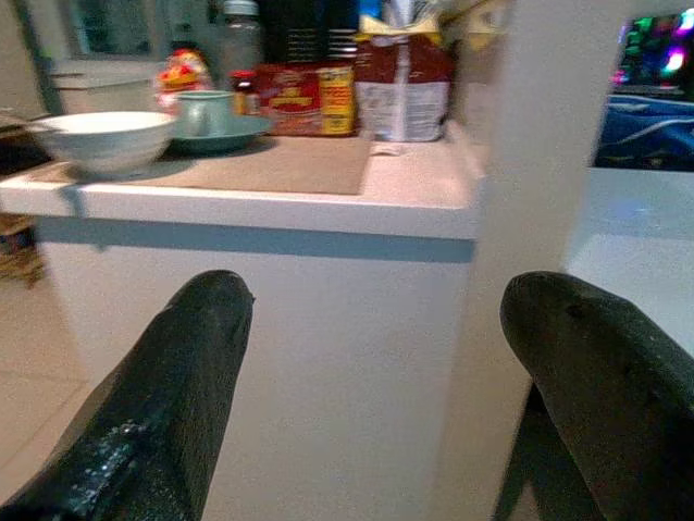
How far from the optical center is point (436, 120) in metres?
0.714

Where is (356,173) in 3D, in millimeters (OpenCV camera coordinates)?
(11, -109, 552)

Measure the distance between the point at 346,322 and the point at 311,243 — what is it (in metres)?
0.107

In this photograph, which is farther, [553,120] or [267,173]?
[267,173]

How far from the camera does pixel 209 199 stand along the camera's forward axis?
46.5cm

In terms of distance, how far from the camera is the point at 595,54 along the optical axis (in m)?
0.353

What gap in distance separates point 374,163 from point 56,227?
15.83 inches

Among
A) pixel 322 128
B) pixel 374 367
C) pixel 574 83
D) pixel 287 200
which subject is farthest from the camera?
pixel 322 128

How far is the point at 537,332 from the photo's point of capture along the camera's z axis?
90 mm

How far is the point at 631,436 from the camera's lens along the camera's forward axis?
0.214ft

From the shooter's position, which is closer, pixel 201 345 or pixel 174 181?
pixel 201 345

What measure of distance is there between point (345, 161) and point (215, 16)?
47.7 cm

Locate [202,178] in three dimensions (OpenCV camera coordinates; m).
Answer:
(-0.172, -0.097, 0.525)

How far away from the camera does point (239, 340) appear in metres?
0.096

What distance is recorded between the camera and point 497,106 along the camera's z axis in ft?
1.256

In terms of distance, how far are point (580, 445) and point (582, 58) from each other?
37.2 centimetres

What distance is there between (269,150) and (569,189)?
1.422ft

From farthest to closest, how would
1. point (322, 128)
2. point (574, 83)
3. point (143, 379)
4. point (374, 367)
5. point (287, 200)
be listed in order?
point (322, 128) > point (374, 367) > point (287, 200) > point (574, 83) > point (143, 379)

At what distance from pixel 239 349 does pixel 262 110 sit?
2.455ft

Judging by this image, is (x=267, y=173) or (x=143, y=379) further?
(x=267, y=173)

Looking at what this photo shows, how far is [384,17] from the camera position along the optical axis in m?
0.878

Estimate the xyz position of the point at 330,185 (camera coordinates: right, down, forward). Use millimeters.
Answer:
(-19, -86, 506)

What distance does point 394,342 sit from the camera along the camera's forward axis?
0.522 metres
